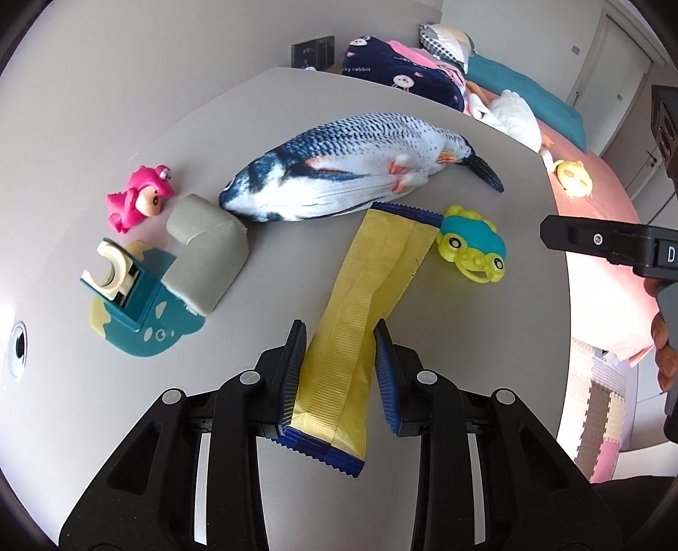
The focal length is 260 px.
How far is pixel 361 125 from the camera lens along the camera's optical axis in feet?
0.550

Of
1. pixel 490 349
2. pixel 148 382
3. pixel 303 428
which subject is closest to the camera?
pixel 303 428

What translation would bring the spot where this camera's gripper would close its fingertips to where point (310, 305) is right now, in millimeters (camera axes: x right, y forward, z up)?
(-17, 23, 14)

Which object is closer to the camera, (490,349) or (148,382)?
(148,382)

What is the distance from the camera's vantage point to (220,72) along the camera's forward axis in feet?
0.896

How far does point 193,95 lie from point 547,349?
484mm

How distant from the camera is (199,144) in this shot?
230 millimetres

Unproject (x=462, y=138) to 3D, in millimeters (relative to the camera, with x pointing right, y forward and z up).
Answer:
(123, 220, 133)

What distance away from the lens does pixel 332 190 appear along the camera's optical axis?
15.2cm

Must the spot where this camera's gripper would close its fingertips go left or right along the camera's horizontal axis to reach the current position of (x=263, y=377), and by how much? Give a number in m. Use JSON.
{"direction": "left", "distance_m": 0.024}

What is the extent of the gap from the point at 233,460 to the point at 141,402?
0.403 ft

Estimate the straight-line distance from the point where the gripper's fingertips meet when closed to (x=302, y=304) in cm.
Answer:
3.5

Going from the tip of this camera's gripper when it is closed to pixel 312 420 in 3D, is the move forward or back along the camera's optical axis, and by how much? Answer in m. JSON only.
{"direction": "back", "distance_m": 0.044}

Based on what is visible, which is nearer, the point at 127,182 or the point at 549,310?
the point at 549,310

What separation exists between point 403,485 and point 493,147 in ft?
1.221

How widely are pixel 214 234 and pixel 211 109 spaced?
25.9 centimetres

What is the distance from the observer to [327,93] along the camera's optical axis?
1.004 ft

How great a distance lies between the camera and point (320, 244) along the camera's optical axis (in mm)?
176

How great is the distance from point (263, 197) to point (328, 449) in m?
0.139

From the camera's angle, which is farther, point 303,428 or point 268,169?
point 268,169

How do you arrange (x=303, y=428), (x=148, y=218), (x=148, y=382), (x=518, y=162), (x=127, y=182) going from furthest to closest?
(x=518, y=162) > (x=127, y=182) > (x=148, y=218) > (x=148, y=382) > (x=303, y=428)

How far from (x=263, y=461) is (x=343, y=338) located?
0.083 meters

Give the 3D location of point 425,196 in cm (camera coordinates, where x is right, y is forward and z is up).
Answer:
(7.3, 21.0, 6.4)

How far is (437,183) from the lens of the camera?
0.723ft

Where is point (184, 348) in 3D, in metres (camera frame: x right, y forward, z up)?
(-0.094, 0.132, -0.047)

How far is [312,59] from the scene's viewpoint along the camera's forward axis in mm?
435

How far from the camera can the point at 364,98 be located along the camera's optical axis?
0.305 m
